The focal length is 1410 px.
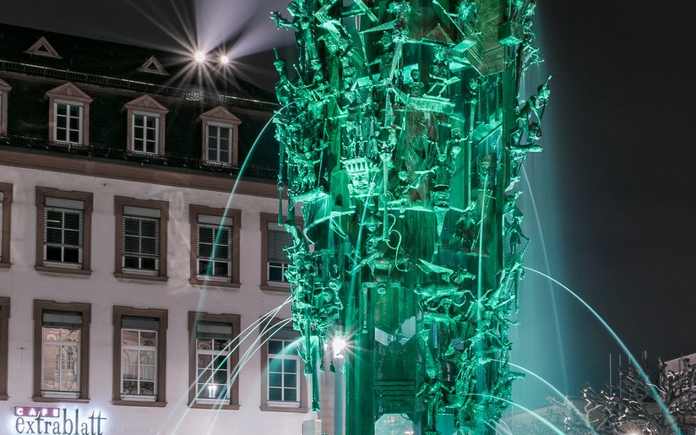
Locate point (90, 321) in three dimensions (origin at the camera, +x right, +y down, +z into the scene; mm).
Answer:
(-8036, 3244, 44045)

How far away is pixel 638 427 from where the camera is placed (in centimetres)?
5541

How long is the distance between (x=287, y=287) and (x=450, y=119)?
2859cm

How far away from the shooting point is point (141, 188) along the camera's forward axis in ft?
149

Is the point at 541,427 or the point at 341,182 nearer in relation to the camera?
the point at 341,182

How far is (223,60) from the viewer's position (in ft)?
166

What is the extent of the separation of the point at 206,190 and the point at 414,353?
28560 millimetres

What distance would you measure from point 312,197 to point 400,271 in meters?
1.64

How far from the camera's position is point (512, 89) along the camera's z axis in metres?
19.1

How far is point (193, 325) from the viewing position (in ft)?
150

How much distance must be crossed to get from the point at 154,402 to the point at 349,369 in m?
27.4

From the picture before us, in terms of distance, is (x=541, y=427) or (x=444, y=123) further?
(x=541, y=427)

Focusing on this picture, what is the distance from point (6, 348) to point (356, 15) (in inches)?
1049

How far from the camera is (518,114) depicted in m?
19.2

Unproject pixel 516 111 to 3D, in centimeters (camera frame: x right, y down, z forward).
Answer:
(229, -144, 1917)

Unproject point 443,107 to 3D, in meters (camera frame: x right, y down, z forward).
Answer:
(1.24, -1.43, 18.34)

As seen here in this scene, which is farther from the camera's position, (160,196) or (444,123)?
(160,196)

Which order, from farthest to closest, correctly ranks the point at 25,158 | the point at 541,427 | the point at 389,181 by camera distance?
the point at 541,427
the point at 25,158
the point at 389,181

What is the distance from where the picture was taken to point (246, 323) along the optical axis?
152 feet

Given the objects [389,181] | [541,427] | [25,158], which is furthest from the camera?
[541,427]

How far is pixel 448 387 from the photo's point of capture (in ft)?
59.4

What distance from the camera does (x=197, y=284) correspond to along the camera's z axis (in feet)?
150

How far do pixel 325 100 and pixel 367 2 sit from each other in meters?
1.40
